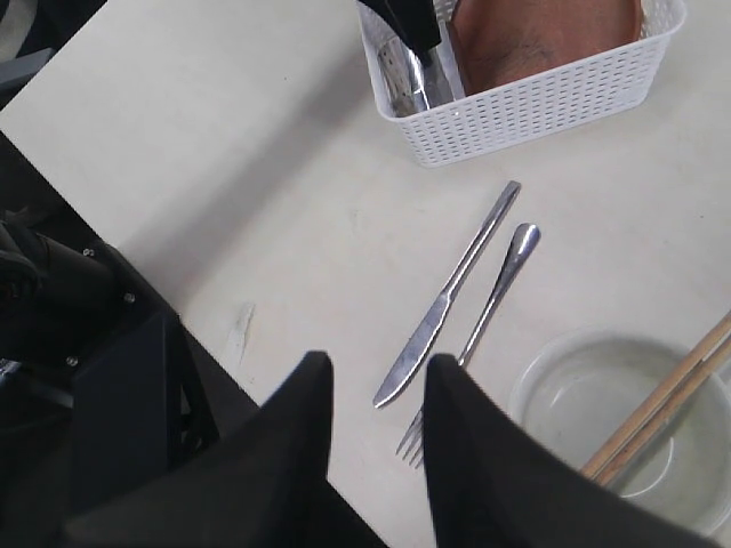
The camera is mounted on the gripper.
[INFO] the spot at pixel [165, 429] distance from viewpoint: 0.447 m
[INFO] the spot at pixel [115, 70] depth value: 0.669 m
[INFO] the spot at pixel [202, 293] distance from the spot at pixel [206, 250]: 0.043 m
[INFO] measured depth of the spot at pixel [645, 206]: 0.428 m
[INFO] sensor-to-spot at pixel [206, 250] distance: 0.531 m
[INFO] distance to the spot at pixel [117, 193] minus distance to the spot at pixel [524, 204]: 0.136 m
